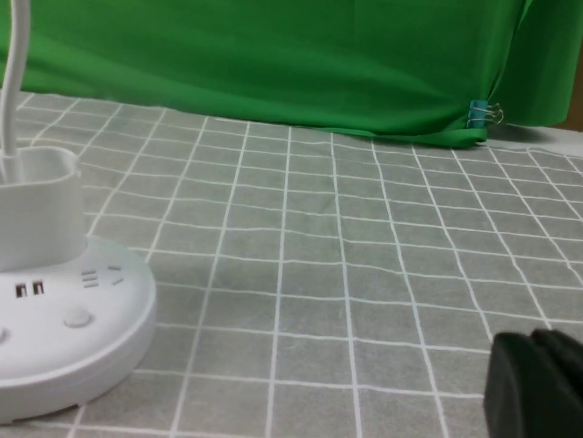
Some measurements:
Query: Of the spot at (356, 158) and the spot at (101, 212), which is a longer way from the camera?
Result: The spot at (356, 158) is the farther one.
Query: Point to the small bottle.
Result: No small bottle in view, so I can't say.
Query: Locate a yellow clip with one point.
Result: I don't see the yellow clip anywhere in the frame.
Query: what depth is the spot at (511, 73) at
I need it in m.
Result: The spot at (511, 73) sits about 0.63 meters away.
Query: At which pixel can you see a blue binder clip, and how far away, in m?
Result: (482, 114), 0.62 meters
